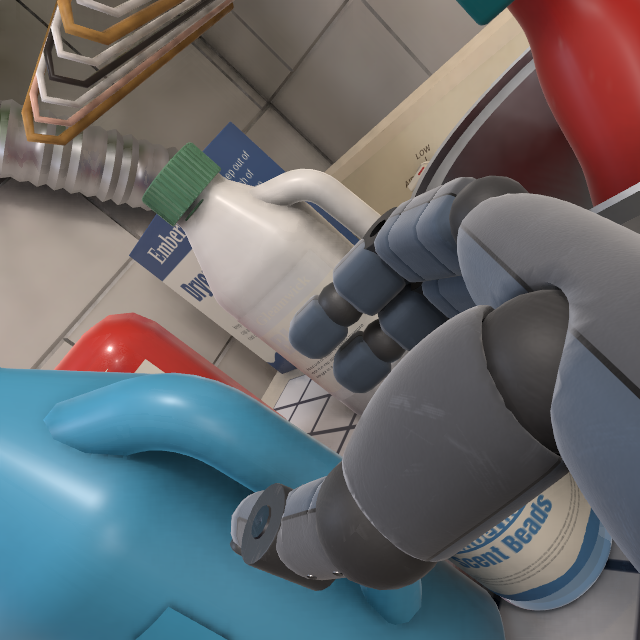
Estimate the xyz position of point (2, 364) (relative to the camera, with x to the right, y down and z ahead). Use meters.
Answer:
(-0.428, 0.060, 0.713)

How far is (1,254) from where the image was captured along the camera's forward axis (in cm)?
74.8

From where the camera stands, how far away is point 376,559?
83mm

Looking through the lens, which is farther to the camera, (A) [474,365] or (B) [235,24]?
(B) [235,24]

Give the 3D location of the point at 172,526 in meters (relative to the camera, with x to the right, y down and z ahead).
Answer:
(-0.047, 0.065, 0.167)

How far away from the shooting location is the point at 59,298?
2.539ft

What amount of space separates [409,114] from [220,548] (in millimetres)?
536

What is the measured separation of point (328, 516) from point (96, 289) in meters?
0.799

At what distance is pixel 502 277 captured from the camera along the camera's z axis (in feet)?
0.276

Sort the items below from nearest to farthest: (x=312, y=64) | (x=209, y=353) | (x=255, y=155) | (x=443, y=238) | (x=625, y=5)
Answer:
1. (x=443, y=238)
2. (x=625, y=5)
3. (x=255, y=155)
4. (x=209, y=353)
5. (x=312, y=64)

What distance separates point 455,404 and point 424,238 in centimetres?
6.1

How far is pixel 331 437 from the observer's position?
52.1cm

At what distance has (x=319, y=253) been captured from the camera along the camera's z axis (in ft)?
1.358

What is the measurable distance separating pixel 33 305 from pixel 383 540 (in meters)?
0.792

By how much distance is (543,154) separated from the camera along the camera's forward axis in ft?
0.894

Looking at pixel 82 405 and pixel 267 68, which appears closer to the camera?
pixel 82 405

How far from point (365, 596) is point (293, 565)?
11.4 cm

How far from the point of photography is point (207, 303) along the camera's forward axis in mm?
708

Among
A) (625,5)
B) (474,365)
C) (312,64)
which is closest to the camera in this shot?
(474,365)

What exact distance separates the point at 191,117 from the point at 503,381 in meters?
1.023

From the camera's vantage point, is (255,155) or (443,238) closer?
(443,238)

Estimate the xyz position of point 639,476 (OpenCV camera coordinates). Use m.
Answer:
(0.031, 0.015, 0.051)

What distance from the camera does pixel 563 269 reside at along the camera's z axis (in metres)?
0.073
